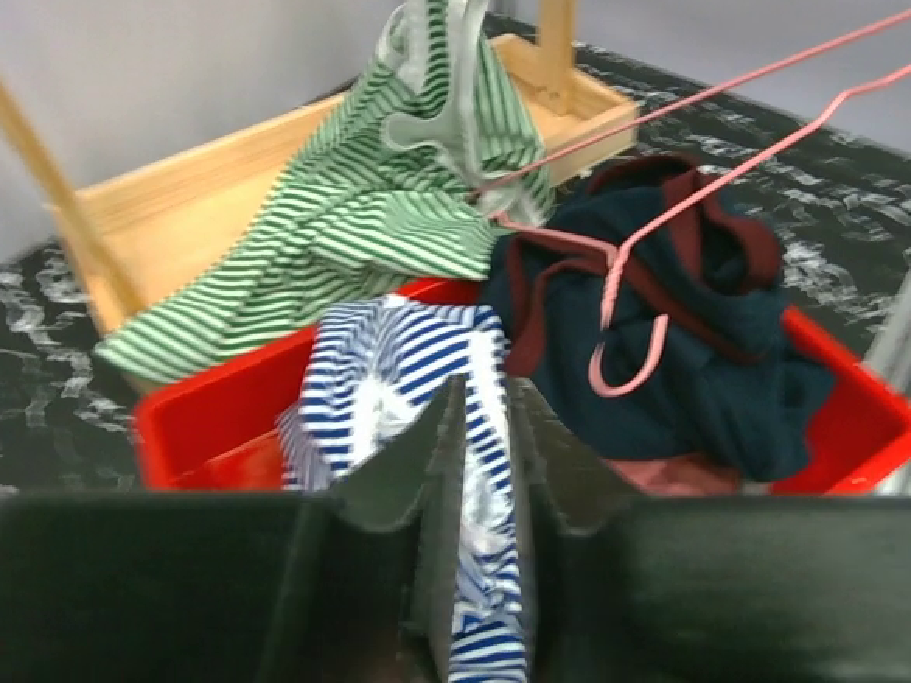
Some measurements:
the blue-and-white striped garment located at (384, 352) forward separation from the fingertips along the gripper's pointing direction	14 cm
the red tray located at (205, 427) distance from fingertips	35 cm
side offset from the jaws to the blue-and-white striped garment	7 cm left
